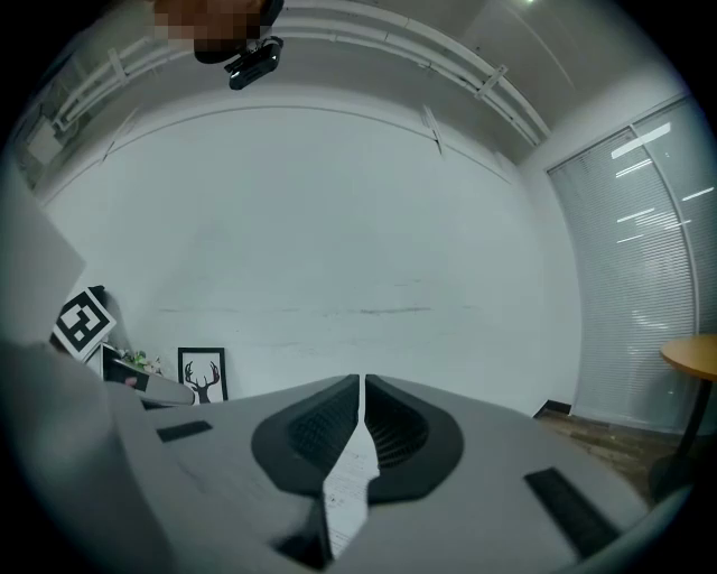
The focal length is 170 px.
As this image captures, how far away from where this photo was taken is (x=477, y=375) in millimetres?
690

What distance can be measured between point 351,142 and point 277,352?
37.73 inches

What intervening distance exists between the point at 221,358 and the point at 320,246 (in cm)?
49.7

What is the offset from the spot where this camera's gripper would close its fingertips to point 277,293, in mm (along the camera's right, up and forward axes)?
(-266, 41, 406)

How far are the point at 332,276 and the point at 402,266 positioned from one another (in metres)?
0.275

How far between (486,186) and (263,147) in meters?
1.379

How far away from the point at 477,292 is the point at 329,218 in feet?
2.500

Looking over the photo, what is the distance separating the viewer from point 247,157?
0.530 metres

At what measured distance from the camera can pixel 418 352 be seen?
0.616 m

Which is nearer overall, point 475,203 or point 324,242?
point 324,242

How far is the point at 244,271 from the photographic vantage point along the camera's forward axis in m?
0.491

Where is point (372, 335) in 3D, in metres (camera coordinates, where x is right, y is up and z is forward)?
(0.037, -0.162, 0.578)

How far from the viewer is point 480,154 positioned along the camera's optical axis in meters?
1.018

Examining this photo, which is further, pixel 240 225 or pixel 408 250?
pixel 408 250

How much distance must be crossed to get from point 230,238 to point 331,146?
59.8 centimetres

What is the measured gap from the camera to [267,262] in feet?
1.688

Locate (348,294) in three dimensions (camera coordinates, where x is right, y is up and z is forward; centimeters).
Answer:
(-4.4, -1.7, 57.5)

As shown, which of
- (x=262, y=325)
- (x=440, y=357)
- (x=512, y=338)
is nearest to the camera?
(x=262, y=325)

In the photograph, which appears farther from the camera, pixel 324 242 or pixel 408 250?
pixel 408 250

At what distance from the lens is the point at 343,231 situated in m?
0.598

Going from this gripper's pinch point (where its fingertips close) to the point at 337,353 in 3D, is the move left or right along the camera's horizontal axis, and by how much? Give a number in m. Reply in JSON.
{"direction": "left", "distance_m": 0.073}

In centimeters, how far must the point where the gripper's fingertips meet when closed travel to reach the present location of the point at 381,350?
50.6

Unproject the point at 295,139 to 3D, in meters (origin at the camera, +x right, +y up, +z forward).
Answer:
(-0.307, 0.692, 0.598)

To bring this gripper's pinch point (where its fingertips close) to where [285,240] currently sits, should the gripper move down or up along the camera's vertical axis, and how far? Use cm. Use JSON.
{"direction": "up", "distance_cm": 22.1}

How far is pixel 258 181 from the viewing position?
1.754ft

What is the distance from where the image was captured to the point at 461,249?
2.452 ft

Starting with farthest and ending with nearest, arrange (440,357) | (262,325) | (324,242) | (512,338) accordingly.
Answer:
(512,338) → (440,357) → (324,242) → (262,325)
